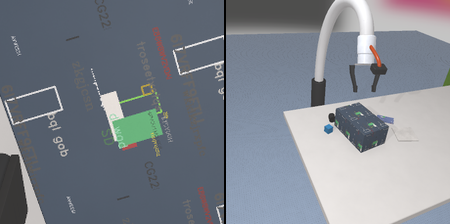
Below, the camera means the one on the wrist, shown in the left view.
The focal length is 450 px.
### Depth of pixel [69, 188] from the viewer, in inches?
Roughly 9 in from the viewpoint.

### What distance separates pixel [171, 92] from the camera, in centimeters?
Depth: 23 cm.

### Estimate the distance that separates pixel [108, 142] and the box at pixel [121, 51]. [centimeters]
The distance is about 5 cm.

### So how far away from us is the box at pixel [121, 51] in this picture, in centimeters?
Looks like 22 cm.

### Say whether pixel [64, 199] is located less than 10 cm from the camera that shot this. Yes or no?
no

